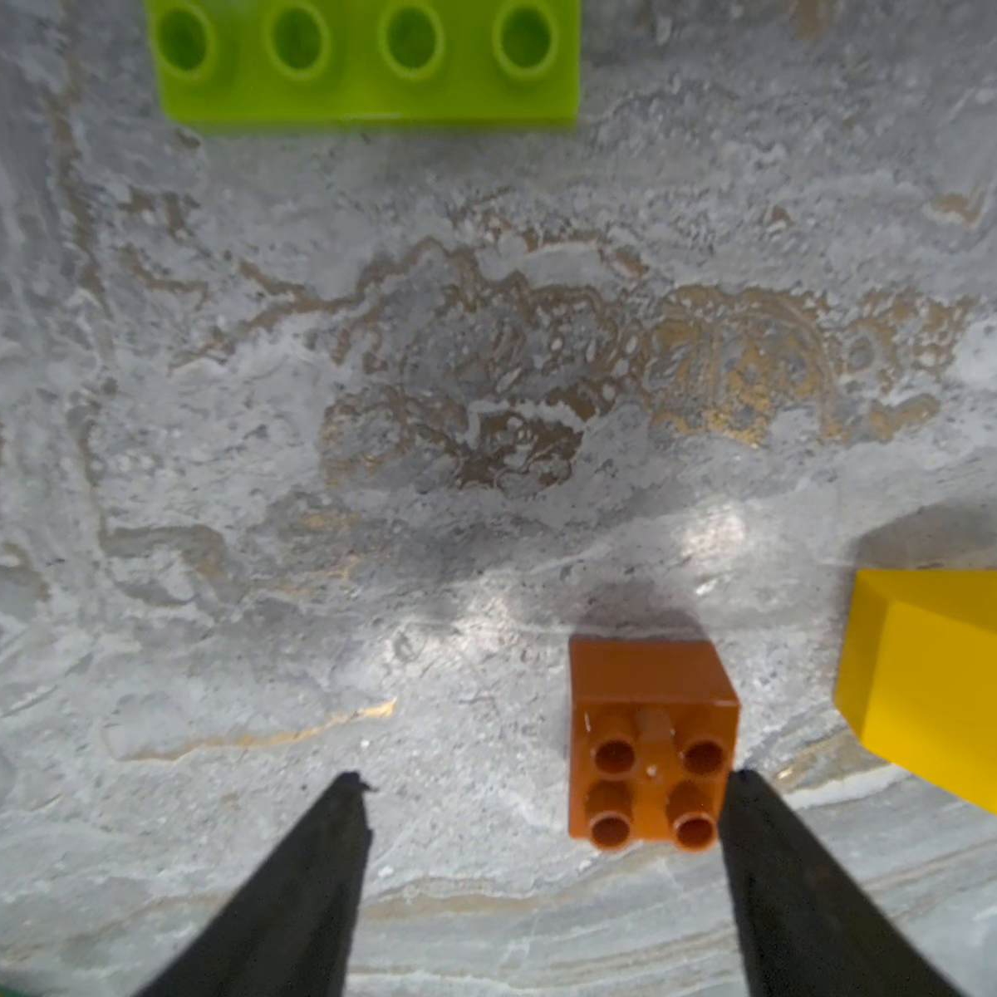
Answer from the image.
(1) The green brick at (257, 64), relative to the gripper: left side or right side?
Solution: left
(2) The green brick at (257, 64) — how far ahead of the fingertips along the approach axis?
Solution: 0.039 m
(3) In the wrist image, what vertical offset does the green brick at (257, 64) have from the end effector's pointing axis?
Solution: up by 0.103 m
